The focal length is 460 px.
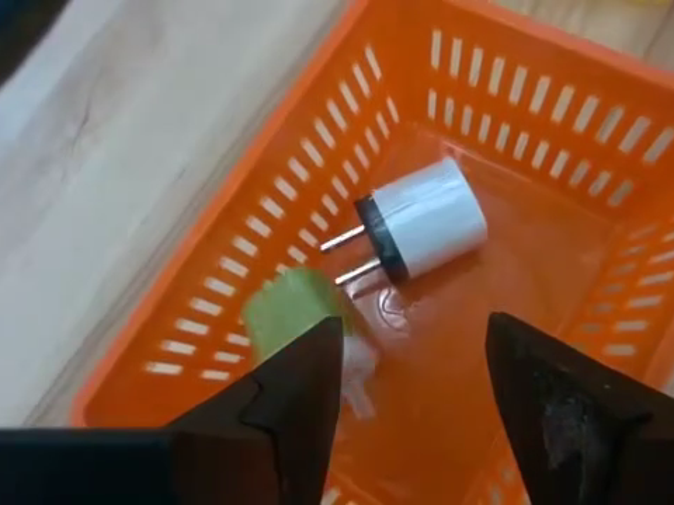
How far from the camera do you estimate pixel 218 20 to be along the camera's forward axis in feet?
0.707

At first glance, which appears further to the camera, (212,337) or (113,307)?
(113,307)

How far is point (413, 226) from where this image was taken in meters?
0.134

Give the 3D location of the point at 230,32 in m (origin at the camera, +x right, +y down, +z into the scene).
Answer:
(-0.048, -0.100, 0.212)

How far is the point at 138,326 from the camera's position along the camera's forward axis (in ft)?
0.392

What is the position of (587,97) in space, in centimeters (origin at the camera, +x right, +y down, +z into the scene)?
(6.7, -4.2, 11.6)

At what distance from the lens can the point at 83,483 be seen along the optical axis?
0.037 meters

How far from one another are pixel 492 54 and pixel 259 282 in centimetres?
9.8

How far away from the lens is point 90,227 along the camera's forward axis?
7.98 inches

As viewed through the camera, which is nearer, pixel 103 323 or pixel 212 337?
pixel 212 337

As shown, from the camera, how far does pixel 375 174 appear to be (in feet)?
0.568

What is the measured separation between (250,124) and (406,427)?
0.136m

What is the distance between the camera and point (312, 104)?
12.8cm

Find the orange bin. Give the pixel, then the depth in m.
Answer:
(655, 155), 0.117 m

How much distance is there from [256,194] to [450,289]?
0.074 m

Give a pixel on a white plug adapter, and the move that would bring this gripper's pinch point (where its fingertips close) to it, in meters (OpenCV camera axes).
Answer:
(416, 223), offset (0.004, -0.029, 0.026)

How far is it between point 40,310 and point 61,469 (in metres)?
0.190

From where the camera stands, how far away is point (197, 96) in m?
0.207
